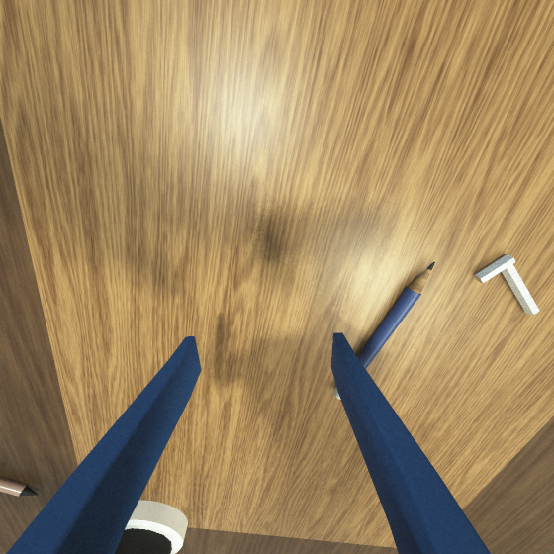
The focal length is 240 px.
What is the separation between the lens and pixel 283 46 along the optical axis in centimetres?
11.4

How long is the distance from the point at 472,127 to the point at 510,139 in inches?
0.92

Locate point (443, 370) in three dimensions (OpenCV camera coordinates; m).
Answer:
(0.135, 0.076, 0.195)

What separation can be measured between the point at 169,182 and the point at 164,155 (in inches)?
0.54

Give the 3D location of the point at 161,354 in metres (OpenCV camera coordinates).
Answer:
(-0.091, 0.061, 0.189)

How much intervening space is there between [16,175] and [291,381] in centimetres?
22.5

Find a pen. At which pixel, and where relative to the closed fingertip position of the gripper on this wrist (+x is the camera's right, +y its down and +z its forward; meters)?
[393,320], offset (0.086, -0.011, 0.035)

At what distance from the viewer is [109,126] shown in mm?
127

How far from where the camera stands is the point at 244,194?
141mm

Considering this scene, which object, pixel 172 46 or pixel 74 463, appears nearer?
pixel 172 46

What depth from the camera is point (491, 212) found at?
0.145m

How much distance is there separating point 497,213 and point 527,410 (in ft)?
0.634

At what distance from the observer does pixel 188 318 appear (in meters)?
0.175

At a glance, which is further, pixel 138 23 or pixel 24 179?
pixel 24 179

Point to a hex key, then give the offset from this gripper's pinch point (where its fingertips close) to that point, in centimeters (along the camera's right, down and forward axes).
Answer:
(511,280), offset (15.9, -3.9, 2.7)

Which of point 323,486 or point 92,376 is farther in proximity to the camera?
point 323,486

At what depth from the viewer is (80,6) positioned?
0.357ft

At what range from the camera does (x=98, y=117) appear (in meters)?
0.126

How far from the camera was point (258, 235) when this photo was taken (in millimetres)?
151
